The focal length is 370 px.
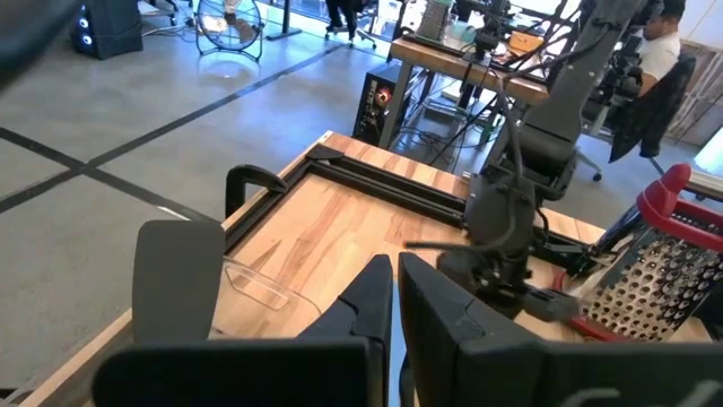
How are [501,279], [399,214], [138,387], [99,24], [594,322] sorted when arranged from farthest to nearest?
[99,24], [399,214], [594,322], [501,279], [138,387]

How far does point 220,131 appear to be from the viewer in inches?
94.68

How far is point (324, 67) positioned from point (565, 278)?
12.396 feet

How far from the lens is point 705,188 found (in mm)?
417

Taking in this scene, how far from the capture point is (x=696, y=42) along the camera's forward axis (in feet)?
11.41

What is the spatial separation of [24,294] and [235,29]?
121.26 inches

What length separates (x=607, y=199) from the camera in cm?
276.3

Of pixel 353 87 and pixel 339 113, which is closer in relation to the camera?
pixel 339 113

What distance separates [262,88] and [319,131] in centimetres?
81.3

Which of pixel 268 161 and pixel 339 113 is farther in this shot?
pixel 339 113

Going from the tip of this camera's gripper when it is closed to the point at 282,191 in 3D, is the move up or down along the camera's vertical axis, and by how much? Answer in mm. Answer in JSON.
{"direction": "up", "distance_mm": 44}

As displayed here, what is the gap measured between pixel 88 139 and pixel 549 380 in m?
2.57

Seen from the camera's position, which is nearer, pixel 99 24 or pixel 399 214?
pixel 399 214

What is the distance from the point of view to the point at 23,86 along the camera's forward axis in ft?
7.62

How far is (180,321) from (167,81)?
303.2 cm

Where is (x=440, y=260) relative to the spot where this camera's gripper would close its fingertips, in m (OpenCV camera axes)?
(0.091, 0.052, 0.377)

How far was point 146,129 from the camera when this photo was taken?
224.2 cm

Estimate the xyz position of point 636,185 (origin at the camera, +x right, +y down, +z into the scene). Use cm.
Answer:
(232.6, -17.9, 308.7)

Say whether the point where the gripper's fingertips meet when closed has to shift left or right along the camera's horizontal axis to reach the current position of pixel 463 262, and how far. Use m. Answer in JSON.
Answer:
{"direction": "right", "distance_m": 0.105}

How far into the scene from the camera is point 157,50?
10.733 ft

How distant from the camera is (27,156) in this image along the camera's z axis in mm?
1818

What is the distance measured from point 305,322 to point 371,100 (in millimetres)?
2249

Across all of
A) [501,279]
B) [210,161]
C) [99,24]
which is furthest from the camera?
[99,24]

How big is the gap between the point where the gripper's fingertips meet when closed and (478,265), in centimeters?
32.8

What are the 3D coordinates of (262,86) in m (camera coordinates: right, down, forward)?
(-0.870, -1.036, 3.138)

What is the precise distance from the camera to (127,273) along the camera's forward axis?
141.3 cm

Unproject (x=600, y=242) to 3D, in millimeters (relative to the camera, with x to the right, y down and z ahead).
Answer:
(340, 51, 521)
